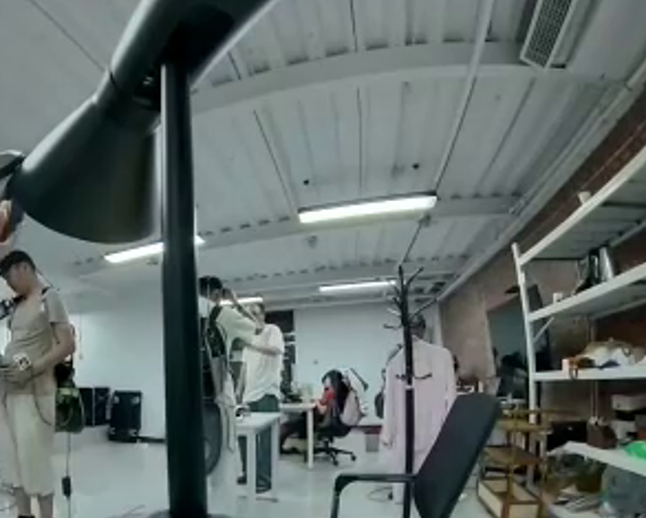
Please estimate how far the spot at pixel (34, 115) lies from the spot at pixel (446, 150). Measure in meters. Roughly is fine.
3.2

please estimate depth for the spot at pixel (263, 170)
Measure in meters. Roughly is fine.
3.2

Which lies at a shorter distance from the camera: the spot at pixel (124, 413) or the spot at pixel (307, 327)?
spot at pixel (124, 413)

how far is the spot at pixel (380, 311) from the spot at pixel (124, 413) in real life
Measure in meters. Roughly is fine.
4.3

